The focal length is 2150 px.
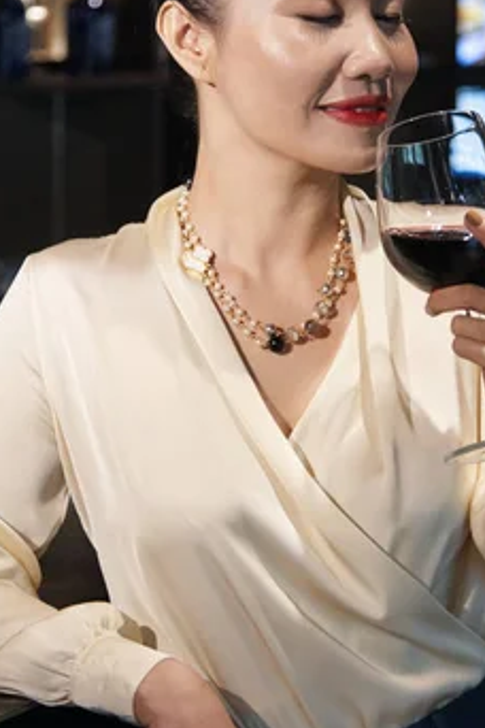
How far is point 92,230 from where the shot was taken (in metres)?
4.64

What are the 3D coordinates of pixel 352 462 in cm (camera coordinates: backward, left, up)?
(-178, -9, -8)

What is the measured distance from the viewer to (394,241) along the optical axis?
164cm

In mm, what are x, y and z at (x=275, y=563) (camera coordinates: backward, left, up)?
(-1755, -27, -162)

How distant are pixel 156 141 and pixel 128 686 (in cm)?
272

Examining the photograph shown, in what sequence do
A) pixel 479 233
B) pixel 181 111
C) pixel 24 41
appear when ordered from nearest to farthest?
pixel 479 233, pixel 181 111, pixel 24 41

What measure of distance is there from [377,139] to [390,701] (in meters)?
0.46

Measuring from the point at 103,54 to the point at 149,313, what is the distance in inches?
99.2

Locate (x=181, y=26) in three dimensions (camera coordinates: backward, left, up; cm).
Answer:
(-186, 5, 29)

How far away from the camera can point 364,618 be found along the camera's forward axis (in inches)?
69.3

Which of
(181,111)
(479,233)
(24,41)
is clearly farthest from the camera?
(24,41)

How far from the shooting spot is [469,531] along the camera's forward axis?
5.95 ft

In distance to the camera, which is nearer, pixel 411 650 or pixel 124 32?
pixel 411 650

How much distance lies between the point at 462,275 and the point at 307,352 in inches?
11.1

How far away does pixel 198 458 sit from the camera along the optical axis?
1.77 m

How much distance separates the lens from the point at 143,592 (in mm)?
1781

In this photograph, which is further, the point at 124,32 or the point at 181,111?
the point at 124,32

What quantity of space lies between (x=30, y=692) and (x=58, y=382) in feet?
0.85

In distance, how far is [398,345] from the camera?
6.03 ft

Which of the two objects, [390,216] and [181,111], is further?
[181,111]

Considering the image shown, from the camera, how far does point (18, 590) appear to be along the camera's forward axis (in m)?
1.79

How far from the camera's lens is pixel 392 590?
1751mm
